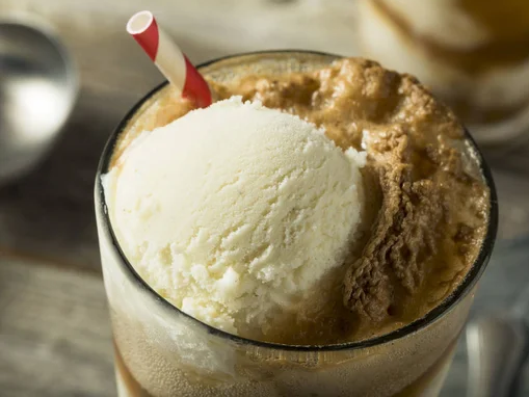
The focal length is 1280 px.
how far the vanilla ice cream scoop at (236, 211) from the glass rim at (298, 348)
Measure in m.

around 0.033 meters

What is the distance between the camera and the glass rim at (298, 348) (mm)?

around 248 millimeters

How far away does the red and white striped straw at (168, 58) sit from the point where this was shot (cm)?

around 28.0 centimeters

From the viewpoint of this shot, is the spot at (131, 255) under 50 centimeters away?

yes

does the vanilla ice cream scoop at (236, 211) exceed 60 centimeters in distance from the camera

no

